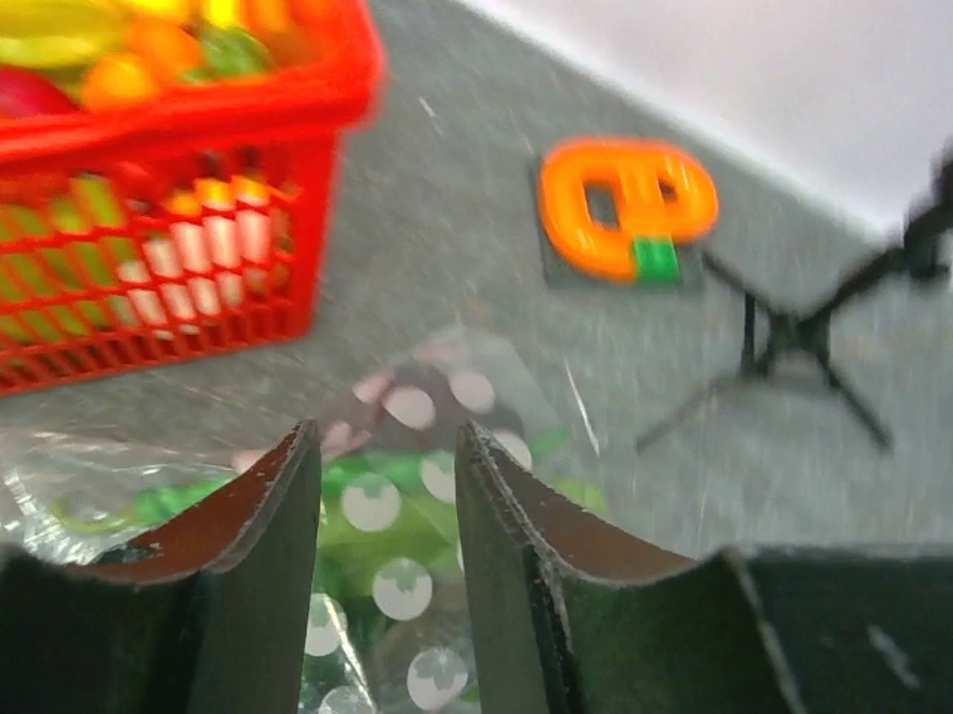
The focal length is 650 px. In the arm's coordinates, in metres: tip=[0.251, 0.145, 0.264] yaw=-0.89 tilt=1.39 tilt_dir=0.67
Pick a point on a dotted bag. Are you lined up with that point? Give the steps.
Dotted bag: at (407, 506)
Spot straight below the gripper: (364, 565)
Offset right in the picture ≈ 0.019 m
Offset up in the picture ≈ 0.026 m
Picture right, in the arm's axes = (cos(yaw), sin(yaw)) = (cos(-0.89), sin(-0.89)) = (0.629, -0.777)
Picture up, in the arm's axes = (-sin(yaw), cos(yaw)) = (0.777, 0.629)
Move = offset right · picture right + offset up · picture up = 0.019 · (0.629, -0.777) + 0.026 · (0.777, 0.629) = (0.032, 0.002) m
Target = tip + move = (0.251, 0.145) + (0.032, 0.002) = (0.283, 0.147) m
Distance to move = √(0.032² + 0.002²) = 0.032 m
Lined up (within 0.02 m)? 0.032 ≥ 0.02, so no
